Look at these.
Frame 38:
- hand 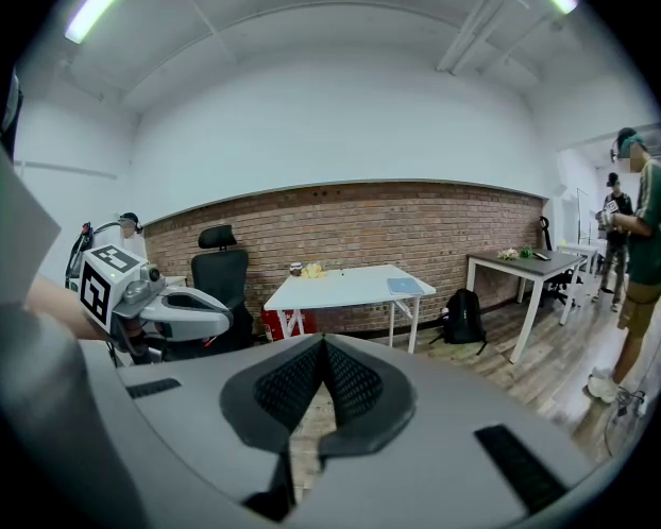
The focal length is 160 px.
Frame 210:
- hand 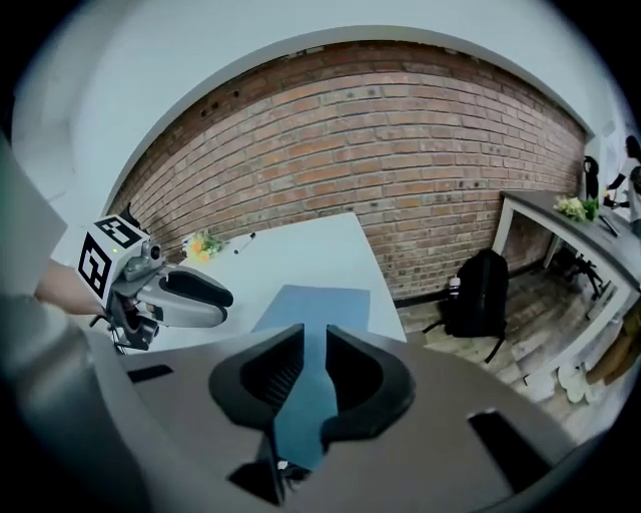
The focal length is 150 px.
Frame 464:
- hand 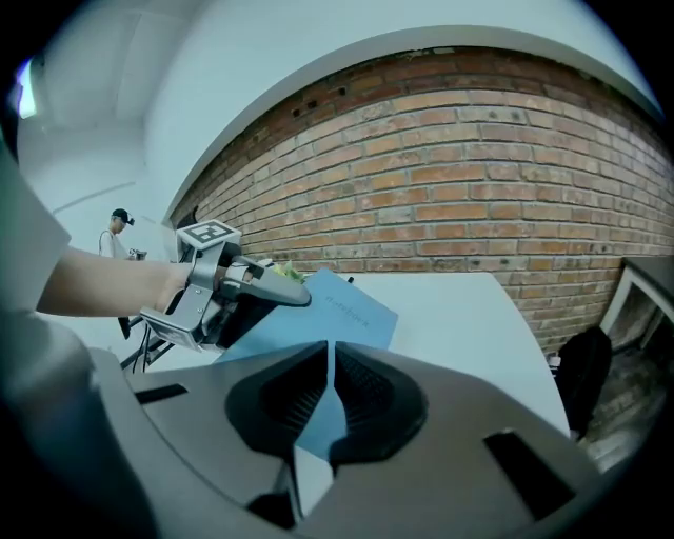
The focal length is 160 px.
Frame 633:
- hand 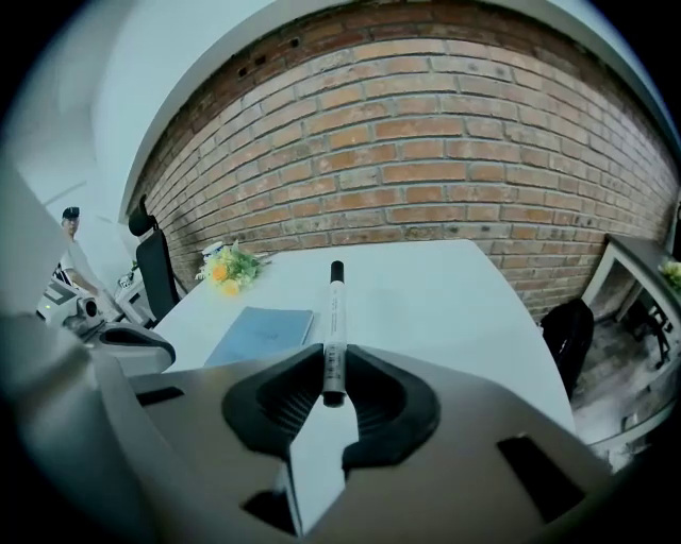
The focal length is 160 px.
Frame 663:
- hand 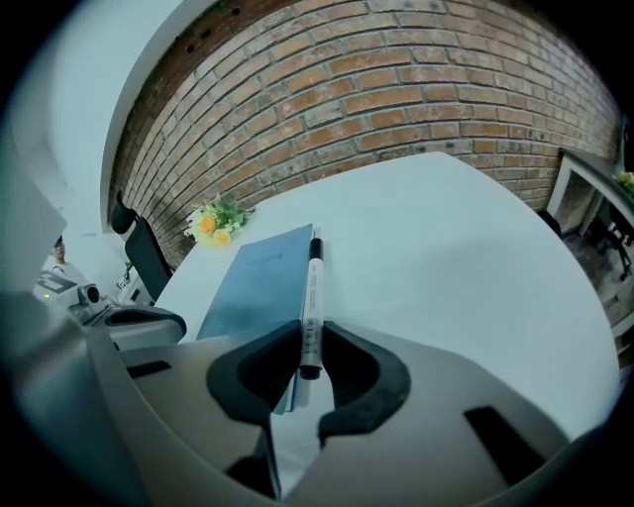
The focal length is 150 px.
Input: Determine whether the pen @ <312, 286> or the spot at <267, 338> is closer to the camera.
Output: spot at <267, 338>
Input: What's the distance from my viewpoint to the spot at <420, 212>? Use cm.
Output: 17.3
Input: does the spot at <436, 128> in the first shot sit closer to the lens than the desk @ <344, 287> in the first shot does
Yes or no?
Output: No.
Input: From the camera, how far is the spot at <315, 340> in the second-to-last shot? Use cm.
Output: 21.1
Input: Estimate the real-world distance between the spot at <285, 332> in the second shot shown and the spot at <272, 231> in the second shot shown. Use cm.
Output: 52.9
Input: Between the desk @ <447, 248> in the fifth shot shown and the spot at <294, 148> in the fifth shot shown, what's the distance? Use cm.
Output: 49.2
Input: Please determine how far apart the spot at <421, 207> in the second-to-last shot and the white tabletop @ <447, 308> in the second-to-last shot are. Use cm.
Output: 32.8
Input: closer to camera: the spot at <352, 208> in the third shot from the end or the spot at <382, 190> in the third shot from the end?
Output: spot at <382, 190> in the third shot from the end
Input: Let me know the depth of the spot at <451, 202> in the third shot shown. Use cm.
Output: 40.6
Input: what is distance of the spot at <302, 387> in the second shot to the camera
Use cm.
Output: 12.4
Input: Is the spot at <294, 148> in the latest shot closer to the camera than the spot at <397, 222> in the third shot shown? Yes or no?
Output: Yes.
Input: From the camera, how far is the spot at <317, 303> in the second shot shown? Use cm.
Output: 22.2
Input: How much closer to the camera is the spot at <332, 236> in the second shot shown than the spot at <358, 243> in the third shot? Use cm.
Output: 18.4
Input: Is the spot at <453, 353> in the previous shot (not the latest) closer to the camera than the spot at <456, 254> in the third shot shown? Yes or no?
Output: Yes.
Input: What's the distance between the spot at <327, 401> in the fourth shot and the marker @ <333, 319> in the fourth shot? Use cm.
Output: 6.1
